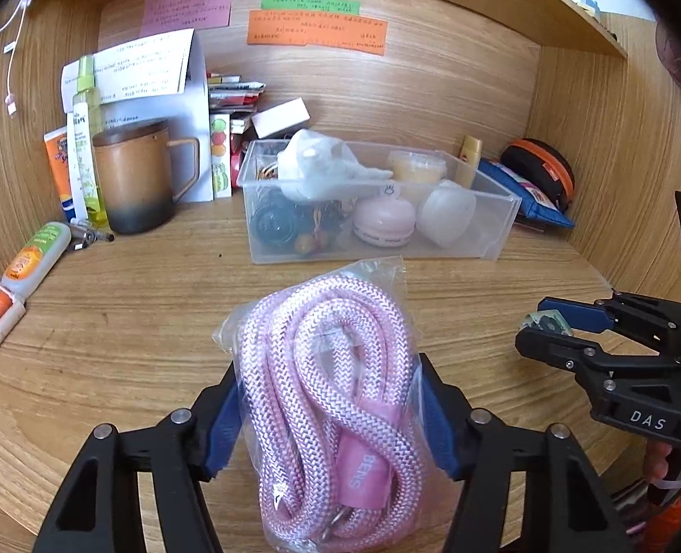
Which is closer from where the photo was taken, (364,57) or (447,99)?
(364,57)

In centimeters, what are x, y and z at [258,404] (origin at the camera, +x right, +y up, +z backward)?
(-2.8, -4.4, -9.0)

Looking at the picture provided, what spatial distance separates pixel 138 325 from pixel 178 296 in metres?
0.040

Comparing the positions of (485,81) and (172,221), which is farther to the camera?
(485,81)

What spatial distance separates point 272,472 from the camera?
80mm

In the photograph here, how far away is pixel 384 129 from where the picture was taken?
43.6 cm

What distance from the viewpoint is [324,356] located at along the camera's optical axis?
0.101 metres

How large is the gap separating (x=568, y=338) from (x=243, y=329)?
0.533 ft

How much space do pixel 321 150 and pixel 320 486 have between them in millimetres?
189

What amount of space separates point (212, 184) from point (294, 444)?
0.334 m

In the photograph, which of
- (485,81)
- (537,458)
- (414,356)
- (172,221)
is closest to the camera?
(537,458)

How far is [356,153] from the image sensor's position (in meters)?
0.345

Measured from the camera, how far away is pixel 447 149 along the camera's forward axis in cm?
47.2

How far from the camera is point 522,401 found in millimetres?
151

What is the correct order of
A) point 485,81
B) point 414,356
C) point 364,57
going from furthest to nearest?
point 485,81 > point 364,57 > point 414,356

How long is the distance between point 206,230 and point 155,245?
5.7 centimetres

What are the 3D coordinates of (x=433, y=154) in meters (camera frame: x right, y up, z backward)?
(0.130, 0.171, -0.365)

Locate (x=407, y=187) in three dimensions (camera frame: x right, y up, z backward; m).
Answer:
(0.053, 0.070, -0.217)

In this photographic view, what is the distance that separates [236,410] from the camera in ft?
0.289

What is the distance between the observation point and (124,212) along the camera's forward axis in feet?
0.773

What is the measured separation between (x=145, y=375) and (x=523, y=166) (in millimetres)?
559

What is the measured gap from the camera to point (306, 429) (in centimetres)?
8.7

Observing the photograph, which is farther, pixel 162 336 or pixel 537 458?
pixel 162 336
